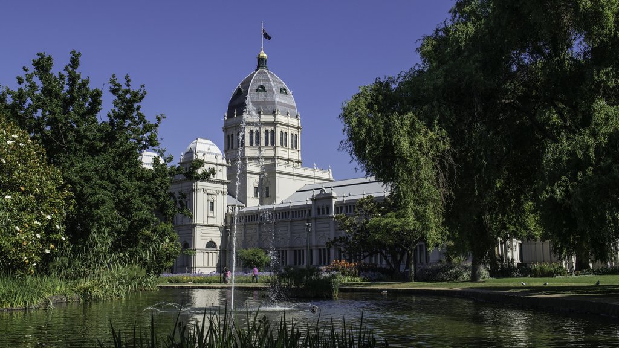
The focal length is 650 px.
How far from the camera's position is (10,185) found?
21.4 meters

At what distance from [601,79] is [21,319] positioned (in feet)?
56.6

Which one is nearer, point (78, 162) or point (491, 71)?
point (491, 71)

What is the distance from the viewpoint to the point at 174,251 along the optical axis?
3092cm

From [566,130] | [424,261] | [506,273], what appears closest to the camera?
[566,130]

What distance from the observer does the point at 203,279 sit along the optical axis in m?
59.1

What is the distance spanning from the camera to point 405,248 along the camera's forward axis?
159 feet

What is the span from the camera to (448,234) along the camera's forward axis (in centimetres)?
2536

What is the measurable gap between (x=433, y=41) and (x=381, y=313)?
12106mm

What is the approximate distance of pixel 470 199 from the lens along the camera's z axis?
21938 millimetres

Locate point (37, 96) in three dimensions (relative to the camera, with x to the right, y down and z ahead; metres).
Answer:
(-11.64, -3.30, 27.92)

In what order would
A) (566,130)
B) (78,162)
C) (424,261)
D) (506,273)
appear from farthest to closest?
(424,261) > (506,273) > (78,162) > (566,130)

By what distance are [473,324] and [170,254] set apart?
736 inches

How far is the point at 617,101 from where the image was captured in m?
19.8

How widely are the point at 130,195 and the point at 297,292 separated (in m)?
8.49

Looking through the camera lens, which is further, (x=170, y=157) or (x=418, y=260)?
(x=418, y=260)

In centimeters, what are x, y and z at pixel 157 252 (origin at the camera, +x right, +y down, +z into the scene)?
(-707, 367, 3030)

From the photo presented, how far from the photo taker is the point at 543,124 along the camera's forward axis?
20656 millimetres

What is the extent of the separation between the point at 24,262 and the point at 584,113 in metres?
17.5

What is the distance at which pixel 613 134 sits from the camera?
55.6 ft

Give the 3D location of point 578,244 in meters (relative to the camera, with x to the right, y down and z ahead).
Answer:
(7.51, 1.98, 18.19)

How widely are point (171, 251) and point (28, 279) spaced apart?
1038cm

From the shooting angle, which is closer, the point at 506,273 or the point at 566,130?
the point at 566,130
